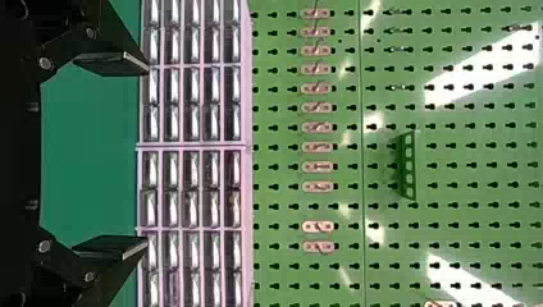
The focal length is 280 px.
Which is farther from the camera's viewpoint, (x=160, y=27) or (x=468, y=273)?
(x=468, y=273)

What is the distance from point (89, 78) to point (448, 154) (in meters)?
0.783

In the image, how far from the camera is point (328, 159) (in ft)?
2.290

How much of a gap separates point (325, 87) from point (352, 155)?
186mm

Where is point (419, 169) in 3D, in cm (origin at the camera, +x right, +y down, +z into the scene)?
(33.7, 3.1, 63.2)

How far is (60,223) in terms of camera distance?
0.371 metres

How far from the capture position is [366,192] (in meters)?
0.691

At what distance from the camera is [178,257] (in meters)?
0.547

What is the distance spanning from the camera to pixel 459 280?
0.673m

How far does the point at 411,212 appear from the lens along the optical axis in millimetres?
685

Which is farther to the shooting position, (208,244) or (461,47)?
(461,47)

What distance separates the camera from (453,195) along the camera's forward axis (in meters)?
0.682

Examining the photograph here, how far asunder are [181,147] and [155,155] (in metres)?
0.054

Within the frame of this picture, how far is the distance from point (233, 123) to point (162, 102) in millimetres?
156

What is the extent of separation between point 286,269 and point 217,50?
536 millimetres

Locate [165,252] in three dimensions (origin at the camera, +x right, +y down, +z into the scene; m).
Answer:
(-0.214, 0.193, 0.550)

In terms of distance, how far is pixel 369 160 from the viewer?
2.278 feet

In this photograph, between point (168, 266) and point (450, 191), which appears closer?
point (168, 266)

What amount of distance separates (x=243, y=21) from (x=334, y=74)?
10.32 inches

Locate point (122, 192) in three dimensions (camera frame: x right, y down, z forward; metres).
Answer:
(-0.280, 0.068, 0.512)

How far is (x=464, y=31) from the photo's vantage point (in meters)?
0.705
